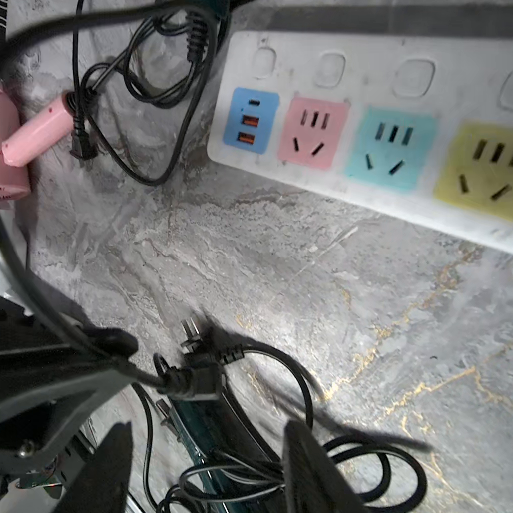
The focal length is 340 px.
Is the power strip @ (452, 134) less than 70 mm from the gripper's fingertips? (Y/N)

N

